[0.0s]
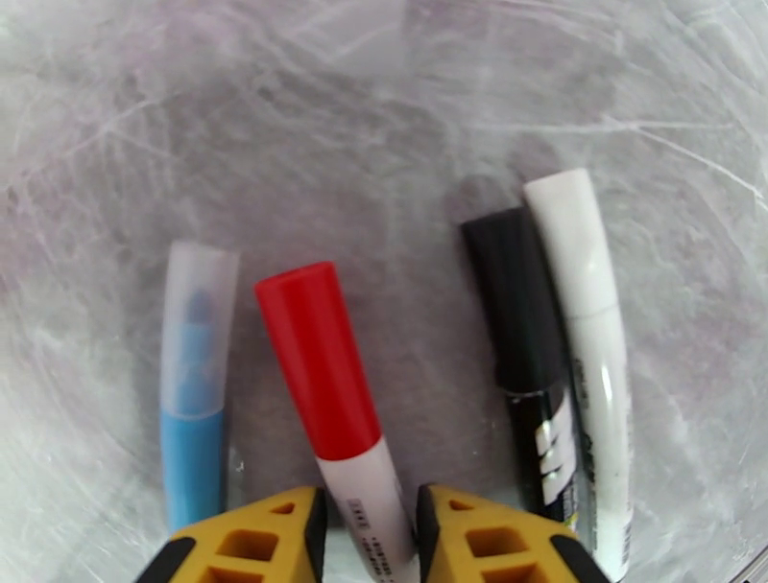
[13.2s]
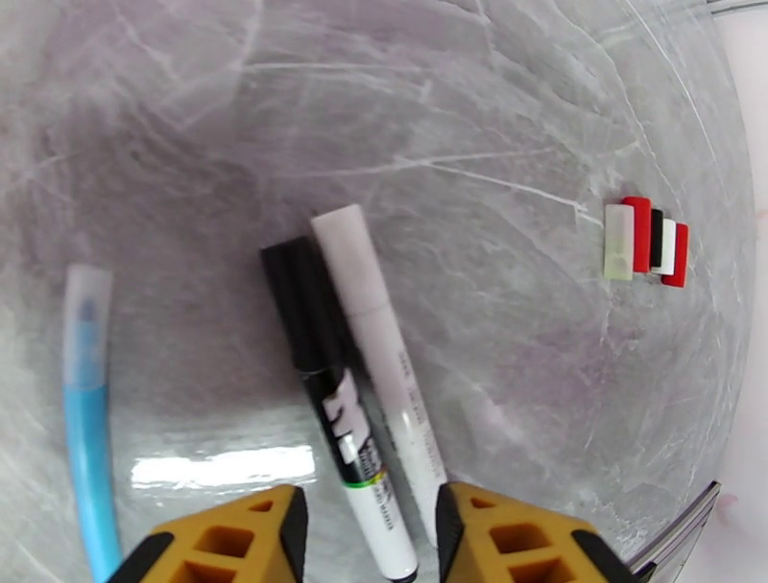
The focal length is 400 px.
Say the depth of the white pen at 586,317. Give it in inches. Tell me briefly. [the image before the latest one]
Its depth is about 3.1 inches.
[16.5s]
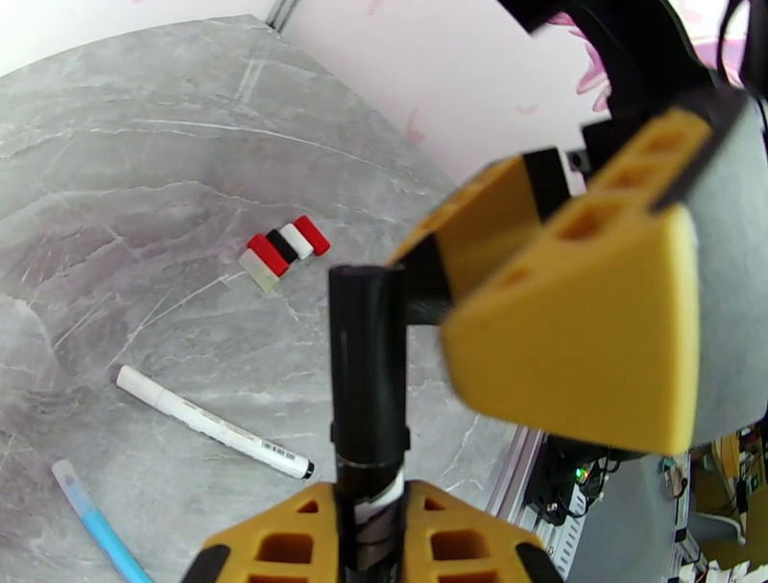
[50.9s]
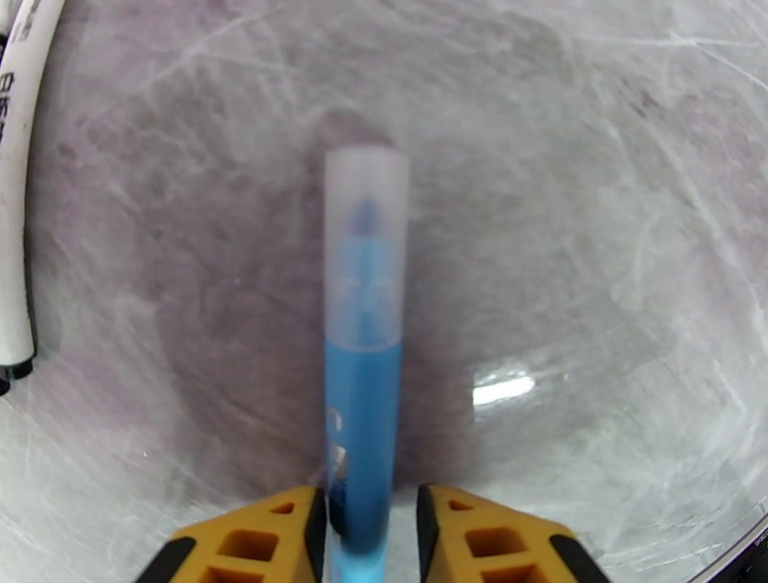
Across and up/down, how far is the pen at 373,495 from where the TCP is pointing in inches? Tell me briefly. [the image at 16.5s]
Slide 0.1 inches left and 0.6 inches up.
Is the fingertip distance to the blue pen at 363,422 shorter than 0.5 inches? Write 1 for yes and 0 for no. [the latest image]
0
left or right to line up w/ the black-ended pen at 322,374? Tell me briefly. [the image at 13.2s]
Left, I think.
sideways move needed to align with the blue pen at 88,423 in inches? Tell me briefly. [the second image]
3.6 inches left, approximately.
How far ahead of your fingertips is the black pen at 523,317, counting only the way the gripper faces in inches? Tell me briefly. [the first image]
About 0.4 inches, forward only.
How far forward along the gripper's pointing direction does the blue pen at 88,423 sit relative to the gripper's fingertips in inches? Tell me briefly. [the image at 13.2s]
Estimated 0.4 inches.
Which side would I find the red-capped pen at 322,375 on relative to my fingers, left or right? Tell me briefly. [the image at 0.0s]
Left.
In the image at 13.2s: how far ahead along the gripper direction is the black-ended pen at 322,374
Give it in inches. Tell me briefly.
Something like 1.4 inches.
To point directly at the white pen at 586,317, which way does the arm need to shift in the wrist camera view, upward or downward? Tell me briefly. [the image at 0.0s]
Up in the wrist-cam view.
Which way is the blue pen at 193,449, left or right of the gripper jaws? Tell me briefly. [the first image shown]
Looks like left.
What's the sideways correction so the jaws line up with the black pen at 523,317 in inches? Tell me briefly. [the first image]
It comes to 1.1 inches right.
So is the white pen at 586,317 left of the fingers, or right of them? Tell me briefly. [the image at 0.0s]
Right, I think.
